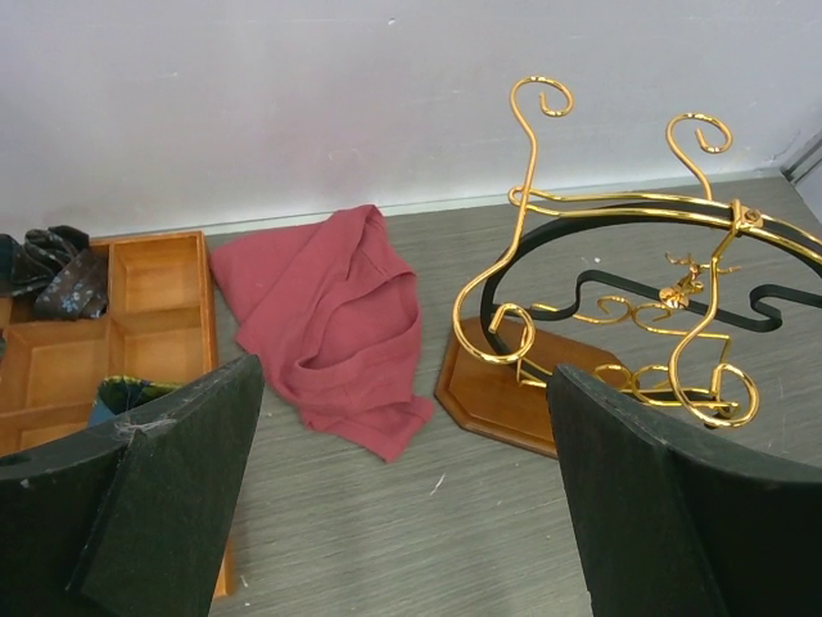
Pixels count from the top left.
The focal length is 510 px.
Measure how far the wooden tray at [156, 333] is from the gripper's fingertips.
My estimate: 440 mm.

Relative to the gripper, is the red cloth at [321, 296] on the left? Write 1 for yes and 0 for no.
1

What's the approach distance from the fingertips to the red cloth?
Approximately 264 mm.

